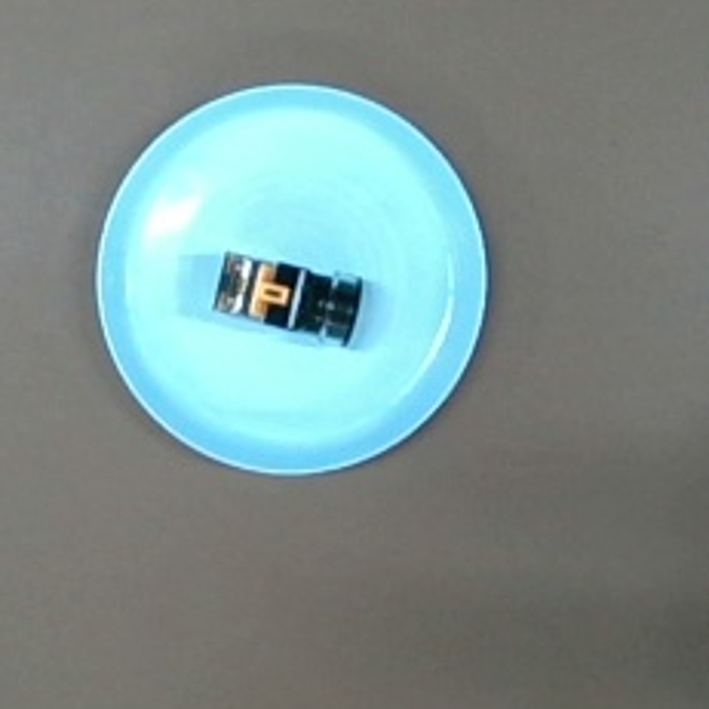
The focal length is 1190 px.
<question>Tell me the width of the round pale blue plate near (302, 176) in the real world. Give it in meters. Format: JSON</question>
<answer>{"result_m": 0.185}</answer>
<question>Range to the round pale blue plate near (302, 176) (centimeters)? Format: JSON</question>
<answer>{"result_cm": 57.9}</answer>
